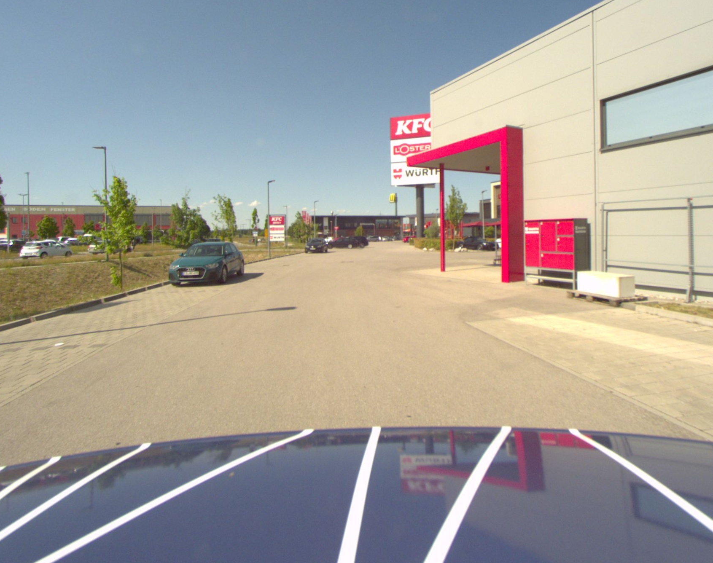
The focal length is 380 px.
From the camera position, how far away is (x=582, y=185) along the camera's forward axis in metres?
8.76

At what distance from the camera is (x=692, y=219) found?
693 cm

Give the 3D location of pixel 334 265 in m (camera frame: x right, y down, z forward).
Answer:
(-1.07, -0.96, 21.03)

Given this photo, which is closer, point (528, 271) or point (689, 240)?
point (689, 240)

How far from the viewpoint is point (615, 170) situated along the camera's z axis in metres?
8.03

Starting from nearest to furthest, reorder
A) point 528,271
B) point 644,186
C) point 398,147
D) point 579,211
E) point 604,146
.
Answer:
point 644,186 < point 604,146 < point 579,211 < point 528,271 < point 398,147

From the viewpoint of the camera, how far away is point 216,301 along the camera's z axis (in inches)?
420

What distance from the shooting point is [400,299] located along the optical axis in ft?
30.8

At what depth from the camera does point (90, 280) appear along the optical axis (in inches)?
821

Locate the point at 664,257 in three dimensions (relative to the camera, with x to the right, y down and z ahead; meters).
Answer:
(6.30, -0.49, 7.45)

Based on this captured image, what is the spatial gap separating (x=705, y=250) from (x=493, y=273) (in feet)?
23.3

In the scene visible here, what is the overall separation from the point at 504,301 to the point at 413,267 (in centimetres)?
891

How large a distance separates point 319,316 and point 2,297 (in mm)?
15091

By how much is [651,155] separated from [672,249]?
198 cm

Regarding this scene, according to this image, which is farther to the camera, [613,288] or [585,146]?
[585,146]

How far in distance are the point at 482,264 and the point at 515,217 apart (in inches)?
325

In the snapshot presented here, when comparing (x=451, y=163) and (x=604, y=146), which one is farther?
(x=451, y=163)

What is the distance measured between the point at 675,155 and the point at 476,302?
490cm

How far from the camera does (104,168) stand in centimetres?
2393

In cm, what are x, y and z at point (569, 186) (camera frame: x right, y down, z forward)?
(534, -237, 905)

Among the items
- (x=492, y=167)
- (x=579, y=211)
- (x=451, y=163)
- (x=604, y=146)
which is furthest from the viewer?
(x=492, y=167)

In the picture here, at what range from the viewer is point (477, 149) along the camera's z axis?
1078 centimetres

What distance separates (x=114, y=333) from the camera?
7.43 m
